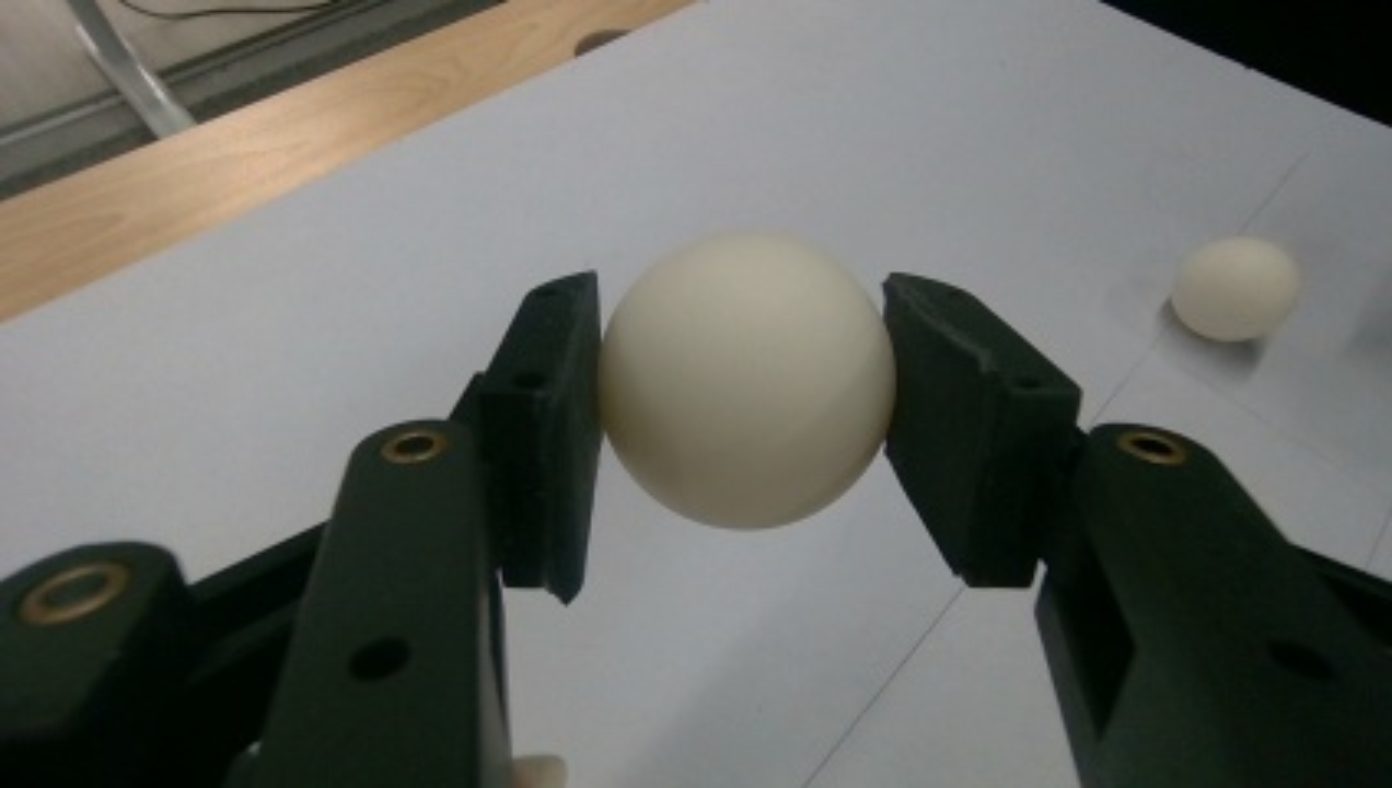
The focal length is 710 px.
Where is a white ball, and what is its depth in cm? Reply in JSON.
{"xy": [746, 352], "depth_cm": 9.6}
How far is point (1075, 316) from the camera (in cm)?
29.1
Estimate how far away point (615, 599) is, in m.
0.211
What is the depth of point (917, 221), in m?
0.317
